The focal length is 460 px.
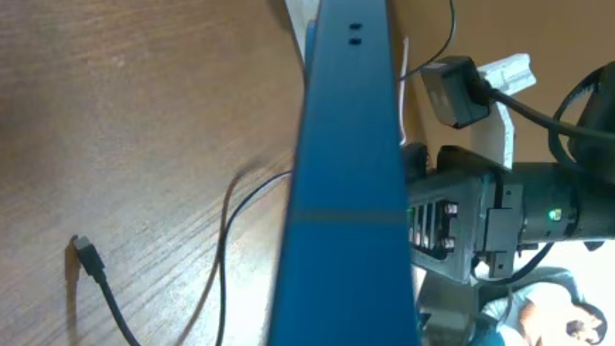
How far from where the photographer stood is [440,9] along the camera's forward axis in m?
0.849

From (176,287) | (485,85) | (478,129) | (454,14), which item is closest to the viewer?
(485,85)

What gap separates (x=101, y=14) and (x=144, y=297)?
0.692 feet

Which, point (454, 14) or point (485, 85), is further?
point (454, 14)

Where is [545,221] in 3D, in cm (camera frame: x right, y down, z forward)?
(15.0, 3.1, 27.6)

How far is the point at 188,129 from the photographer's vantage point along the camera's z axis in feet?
1.347

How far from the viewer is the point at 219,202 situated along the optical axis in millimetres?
433

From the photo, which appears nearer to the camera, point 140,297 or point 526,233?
point 526,233

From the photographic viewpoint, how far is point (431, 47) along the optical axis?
2.918 feet

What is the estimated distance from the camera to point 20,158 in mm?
296

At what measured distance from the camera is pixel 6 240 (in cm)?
28.6

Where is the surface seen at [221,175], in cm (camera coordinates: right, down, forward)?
(-7.8, 0.2, 43.8)

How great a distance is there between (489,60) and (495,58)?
0.42 inches

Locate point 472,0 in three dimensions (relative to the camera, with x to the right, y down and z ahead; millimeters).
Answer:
(306, -320, 812)

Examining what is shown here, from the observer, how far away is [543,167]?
11.33 inches

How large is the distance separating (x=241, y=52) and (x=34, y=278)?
27.8 centimetres

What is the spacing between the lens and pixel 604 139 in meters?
0.248

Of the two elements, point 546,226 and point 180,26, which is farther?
point 180,26

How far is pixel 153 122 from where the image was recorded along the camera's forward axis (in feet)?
1.247

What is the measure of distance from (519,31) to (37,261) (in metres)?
0.804

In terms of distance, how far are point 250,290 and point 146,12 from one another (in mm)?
266

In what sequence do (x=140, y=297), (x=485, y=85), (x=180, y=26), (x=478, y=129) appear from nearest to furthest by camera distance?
(x=485, y=85), (x=478, y=129), (x=140, y=297), (x=180, y=26)

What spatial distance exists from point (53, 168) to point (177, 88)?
12.7 centimetres
